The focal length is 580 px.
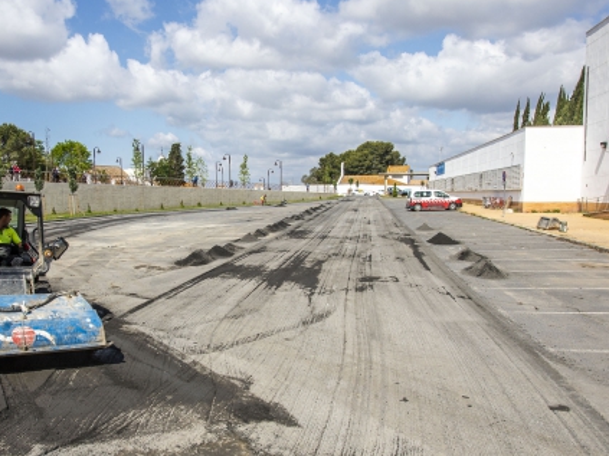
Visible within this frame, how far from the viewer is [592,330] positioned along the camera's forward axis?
8871mm

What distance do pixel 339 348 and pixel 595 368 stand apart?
2.81 metres

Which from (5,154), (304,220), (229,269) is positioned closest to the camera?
(229,269)

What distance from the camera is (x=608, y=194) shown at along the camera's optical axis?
33833 millimetres

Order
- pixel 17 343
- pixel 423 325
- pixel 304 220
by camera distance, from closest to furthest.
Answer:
1. pixel 17 343
2. pixel 423 325
3. pixel 304 220

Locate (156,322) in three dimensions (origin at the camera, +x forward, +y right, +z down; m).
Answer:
(8.36, -2.19, 1.40)

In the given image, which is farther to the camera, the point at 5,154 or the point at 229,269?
the point at 5,154

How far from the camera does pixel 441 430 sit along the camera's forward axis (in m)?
5.07

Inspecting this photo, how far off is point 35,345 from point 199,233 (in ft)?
60.0

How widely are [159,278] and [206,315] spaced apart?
3.82 m

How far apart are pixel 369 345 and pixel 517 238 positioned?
17050 mm

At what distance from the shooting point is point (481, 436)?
499 centimetres

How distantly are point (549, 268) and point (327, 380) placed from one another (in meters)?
10.4

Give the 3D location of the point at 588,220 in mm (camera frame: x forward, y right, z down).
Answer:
(32025, 14309, -395)

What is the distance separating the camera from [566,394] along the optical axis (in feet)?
19.9

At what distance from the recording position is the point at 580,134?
3879 cm

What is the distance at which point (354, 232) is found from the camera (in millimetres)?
25452

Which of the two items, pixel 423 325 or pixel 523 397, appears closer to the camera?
pixel 523 397

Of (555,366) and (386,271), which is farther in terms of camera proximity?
(386,271)

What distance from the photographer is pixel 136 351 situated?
22.5ft

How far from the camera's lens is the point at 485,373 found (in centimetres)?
666

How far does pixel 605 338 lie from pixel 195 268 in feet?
28.2

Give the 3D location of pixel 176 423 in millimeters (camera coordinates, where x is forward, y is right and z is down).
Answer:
(4851, -1094, 1663)
